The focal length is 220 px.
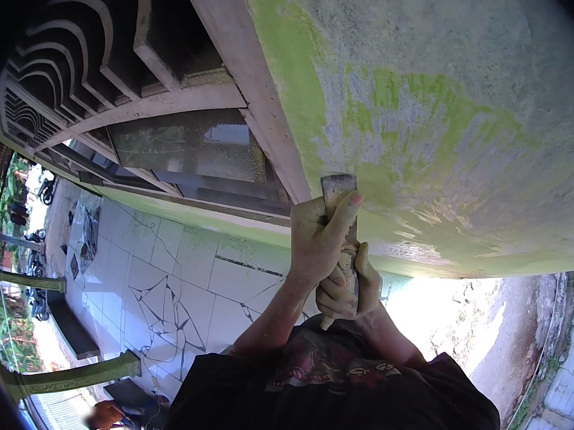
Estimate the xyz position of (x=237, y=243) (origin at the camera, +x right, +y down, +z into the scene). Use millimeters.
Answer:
(-495, 278, 2172)

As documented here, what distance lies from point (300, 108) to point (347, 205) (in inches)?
4.64

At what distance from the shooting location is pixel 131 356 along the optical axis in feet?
6.921

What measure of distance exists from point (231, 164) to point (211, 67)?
0.625 feet

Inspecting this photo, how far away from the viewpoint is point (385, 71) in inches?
3.41

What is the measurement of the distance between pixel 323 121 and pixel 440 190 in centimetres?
13.8

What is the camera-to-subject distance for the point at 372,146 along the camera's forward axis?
0.156 m

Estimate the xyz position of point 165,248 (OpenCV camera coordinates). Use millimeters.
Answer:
(-1458, 383, 2326)

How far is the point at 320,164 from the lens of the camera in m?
0.214

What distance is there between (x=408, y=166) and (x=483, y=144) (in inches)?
2.81

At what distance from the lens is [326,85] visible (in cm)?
11.1

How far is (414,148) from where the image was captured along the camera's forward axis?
13.8 centimetres

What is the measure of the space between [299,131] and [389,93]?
8.1cm

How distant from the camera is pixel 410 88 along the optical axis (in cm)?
9.0

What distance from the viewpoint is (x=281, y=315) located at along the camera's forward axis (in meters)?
0.281

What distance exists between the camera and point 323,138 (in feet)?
0.548

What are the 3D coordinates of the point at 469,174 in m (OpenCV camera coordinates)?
(0.150, -0.037, 0.135)
